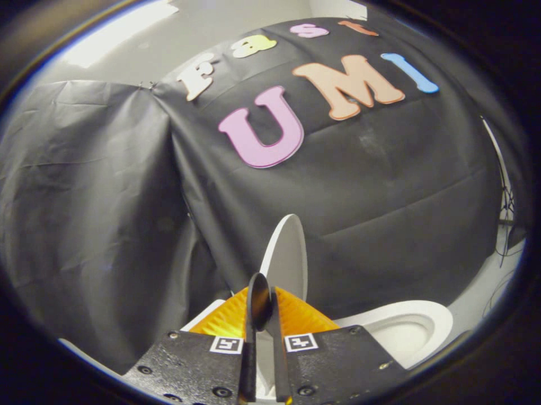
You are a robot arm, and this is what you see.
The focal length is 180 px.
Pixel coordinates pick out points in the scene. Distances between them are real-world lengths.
| range point column 178, row 171 to point column 305, row 327 | 76 cm |
| camera range gap point column 238, row 149 over point column 305, row 327 | 55 cm |
| depth reading for point column 404, row 291 | 45 cm |
| sensor-to-point column 184, row 215 distance | 63 cm |
| camera range to point column 222, row 231 | 64 cm |
| measured distance point column 238, row 149 to point column 346, row 183 | 39 cm |
| point column 404, row 291 distance from point column 222, row 231 | 75 cm |
| depth to point column 178, row 171 | 68 cm |
